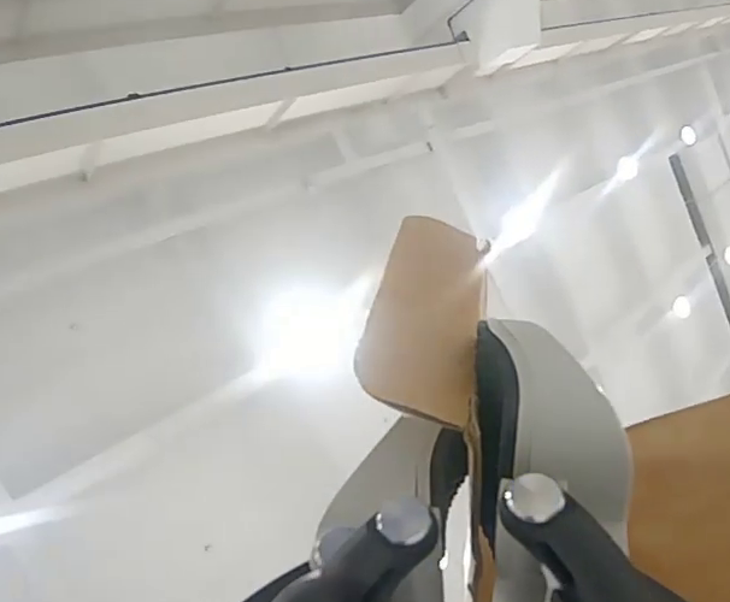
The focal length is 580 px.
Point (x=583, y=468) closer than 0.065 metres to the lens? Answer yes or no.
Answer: No
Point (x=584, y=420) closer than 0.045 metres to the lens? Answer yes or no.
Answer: No
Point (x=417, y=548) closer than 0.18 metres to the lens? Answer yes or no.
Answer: Yes
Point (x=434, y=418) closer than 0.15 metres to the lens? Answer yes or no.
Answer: Yes
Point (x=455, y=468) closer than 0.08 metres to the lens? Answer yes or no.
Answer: No
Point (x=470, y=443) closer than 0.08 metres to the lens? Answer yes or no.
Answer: No
